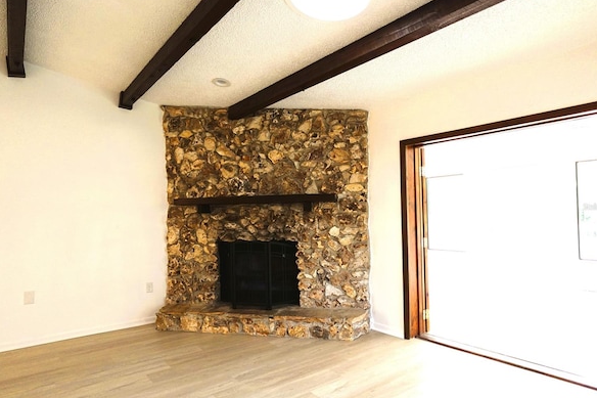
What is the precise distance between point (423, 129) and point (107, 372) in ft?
11.3

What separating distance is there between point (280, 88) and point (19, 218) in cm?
274

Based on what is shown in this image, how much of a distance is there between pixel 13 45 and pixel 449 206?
219 inches

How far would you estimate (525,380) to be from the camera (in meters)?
2.41

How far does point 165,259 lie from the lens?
152 inches

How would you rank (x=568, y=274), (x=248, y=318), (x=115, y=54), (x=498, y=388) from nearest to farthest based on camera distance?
(x=498, y=388) → (x=115, y=54) → (x=248, y=318) → (x=568, y=274)

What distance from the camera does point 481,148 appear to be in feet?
16.8

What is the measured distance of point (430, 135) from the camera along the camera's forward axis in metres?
3.14

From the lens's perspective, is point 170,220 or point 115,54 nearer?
point 115,54

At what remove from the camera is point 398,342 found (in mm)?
3173

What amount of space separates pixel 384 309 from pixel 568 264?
9.34ft

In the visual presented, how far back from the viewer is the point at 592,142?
4355 millimetres

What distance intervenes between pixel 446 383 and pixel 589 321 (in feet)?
8.84

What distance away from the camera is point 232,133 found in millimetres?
3898

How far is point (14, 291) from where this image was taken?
3002 mm

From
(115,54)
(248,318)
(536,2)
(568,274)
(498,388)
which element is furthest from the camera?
(568,274)

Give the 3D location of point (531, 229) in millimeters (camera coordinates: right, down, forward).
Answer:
(3307, 440, 4739)

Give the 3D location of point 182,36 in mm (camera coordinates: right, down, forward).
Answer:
(-776, -1083, 2207)

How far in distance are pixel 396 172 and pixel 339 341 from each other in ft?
5.84

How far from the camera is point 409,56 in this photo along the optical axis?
255 centimetres

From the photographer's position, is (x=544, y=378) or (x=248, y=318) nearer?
(x=544, y=378)

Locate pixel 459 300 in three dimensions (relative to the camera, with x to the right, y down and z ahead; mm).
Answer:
(2313, 1459, 4747)
